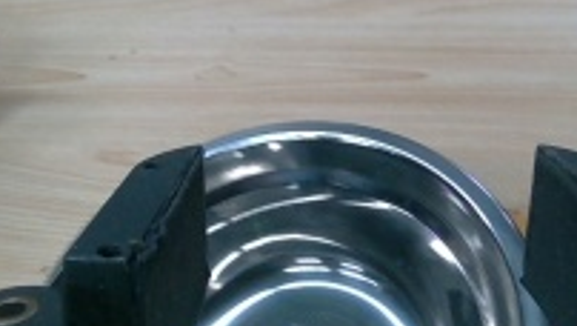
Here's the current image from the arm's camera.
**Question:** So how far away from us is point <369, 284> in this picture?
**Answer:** It's 8.0 in away.

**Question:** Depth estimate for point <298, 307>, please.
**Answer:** About 8.1 in from the camera.

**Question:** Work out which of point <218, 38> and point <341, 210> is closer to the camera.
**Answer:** point <341, 210>

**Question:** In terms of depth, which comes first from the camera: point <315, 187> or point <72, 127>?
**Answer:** Point <315, 187> is closer to the camera.

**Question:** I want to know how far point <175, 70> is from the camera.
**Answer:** Roughly 12.5 in from the viewpoint.

